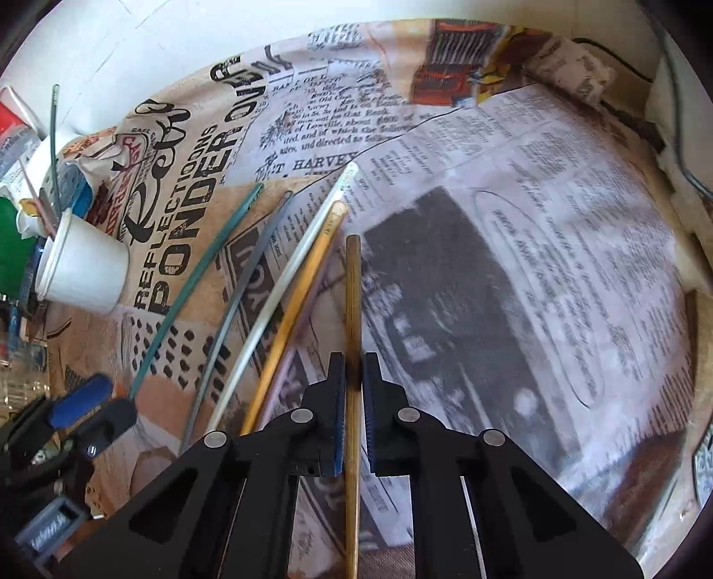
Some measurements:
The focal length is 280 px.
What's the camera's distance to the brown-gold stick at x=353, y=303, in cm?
approx. 13.1 cm
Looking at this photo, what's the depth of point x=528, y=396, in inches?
approx. 4.1 in
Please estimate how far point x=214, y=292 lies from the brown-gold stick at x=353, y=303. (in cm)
approx. 9.9 cm
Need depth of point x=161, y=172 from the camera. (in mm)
approx. 246 mm
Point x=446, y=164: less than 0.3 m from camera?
yes
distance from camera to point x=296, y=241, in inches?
approx. 6.3 in
